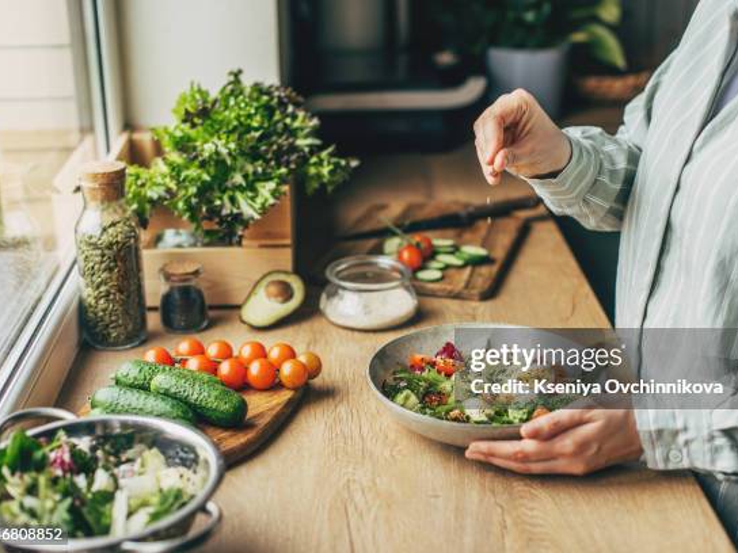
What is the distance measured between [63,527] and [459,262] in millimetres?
1129

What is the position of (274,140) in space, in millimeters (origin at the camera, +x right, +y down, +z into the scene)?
(-165, -239, 1688)

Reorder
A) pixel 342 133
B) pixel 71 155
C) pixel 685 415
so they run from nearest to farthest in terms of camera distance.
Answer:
pixel 685 415 → pixel 71 155 → pixel 342 133

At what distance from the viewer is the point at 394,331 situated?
164cm

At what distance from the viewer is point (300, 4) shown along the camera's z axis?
2.72m

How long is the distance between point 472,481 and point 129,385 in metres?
0.48

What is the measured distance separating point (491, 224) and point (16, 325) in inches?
43.3

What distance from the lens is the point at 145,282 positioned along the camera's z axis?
1.69 metres

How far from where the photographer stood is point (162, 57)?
1899mm

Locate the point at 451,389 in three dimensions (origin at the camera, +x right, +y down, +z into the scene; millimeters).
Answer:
(115, 158, 1342)

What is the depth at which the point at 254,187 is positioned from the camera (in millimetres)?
1635

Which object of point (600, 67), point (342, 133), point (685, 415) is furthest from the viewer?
point (600, 67)

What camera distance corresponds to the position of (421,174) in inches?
99.3

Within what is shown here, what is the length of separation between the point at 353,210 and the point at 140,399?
1.09 meters

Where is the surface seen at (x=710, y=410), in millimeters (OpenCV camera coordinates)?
(422, 165, 1185)

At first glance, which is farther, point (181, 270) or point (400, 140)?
point (400, 140)

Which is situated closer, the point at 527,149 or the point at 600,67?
the point at 527,149

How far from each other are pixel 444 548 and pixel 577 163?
2.22 feet

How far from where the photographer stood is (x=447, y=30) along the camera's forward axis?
9.81 ft

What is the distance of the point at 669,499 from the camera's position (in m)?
1.17

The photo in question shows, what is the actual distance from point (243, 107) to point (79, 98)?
346mm

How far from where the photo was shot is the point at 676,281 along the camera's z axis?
54.0 inches

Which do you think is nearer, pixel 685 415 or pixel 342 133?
pixel 685 415
